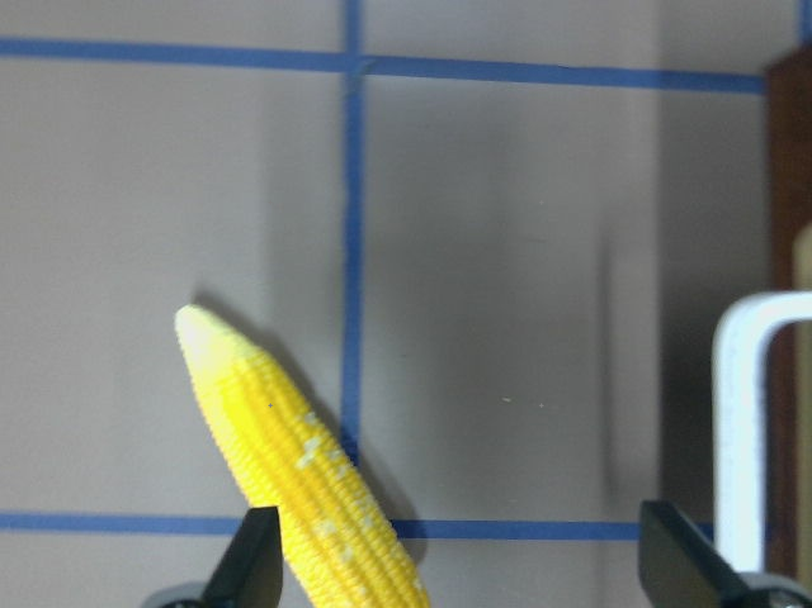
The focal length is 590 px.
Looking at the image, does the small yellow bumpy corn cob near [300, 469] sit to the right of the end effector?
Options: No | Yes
No

